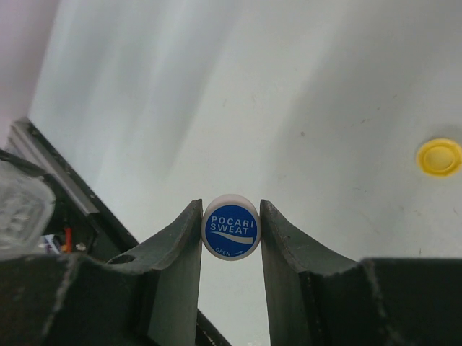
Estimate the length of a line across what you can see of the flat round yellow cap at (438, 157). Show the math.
Actual size ≈ 3.0 cm
Endpoints: (438, 138), (438, 176)
Apparent size = 176 − 138 = 38 px
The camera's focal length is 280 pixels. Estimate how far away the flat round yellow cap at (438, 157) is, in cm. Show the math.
Depth = focal length × actual size / apparent size = 280 × 3.0 / 38 = 22.1 cm
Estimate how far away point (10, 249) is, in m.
0.178
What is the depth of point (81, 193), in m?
0.496
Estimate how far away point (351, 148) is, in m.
0.261
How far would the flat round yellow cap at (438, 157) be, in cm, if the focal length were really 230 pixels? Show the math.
Depth = focal length × actual size / apparent size = 230 × 3.0 / 38 = 18.2 cm
